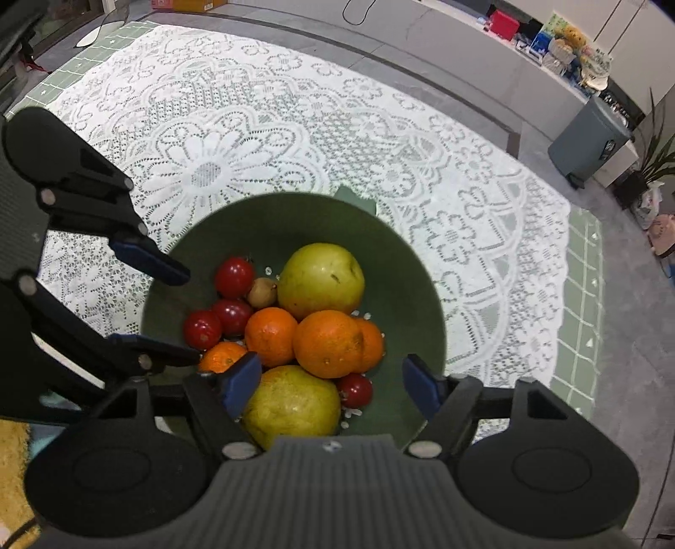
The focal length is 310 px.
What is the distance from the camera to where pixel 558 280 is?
342 millimetres

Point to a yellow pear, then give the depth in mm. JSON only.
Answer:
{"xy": [291, 408], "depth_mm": 186}

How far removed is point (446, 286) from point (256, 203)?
0.202 m

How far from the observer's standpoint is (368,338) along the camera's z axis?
237 mm

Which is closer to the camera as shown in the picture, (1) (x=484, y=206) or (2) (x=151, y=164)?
(2) (x=151, y=164)

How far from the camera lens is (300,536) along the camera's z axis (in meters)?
0.032

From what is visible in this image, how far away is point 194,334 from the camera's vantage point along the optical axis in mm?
210

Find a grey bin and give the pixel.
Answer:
[591,143]

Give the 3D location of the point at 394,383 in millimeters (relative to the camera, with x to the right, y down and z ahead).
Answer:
(46, 74, 226)

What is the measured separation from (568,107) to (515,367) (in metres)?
1.512

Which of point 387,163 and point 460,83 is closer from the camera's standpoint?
point 387,163

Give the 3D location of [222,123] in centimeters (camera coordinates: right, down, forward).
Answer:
(-14.1, -20.4, 34.7)

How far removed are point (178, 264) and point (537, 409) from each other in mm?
187

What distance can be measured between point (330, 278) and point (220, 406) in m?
0.152

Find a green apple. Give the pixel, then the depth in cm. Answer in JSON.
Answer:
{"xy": [321, 276], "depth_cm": 22.2}

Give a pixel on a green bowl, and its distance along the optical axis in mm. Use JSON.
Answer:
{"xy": [274, 223], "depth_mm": 237}

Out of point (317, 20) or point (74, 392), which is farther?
point (317, 20)

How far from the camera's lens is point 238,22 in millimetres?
1218

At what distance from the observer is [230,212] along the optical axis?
213 millimetres

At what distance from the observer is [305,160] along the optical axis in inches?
13.39

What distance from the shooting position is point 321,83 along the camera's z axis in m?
0.405
